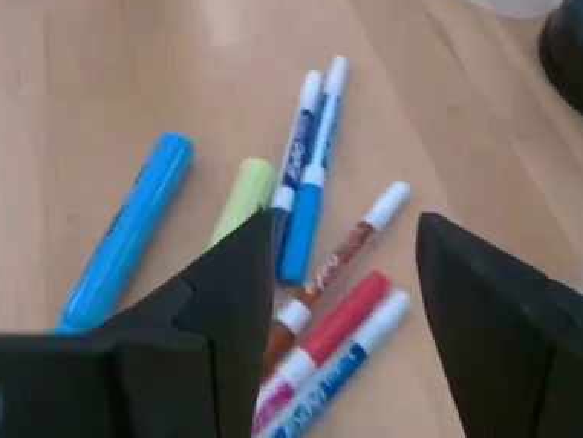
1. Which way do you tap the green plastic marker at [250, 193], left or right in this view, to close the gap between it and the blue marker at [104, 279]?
left
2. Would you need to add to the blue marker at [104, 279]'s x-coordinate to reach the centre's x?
yes
